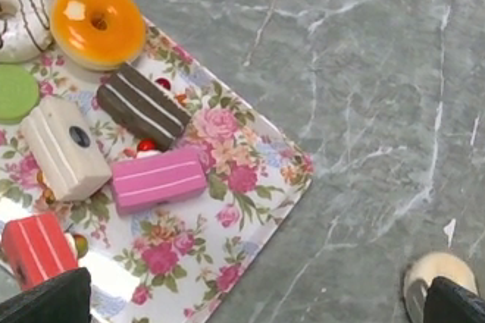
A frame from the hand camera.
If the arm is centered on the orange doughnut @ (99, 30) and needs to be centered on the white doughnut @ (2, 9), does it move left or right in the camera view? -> Left
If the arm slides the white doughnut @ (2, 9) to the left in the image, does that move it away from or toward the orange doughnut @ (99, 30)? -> Away from
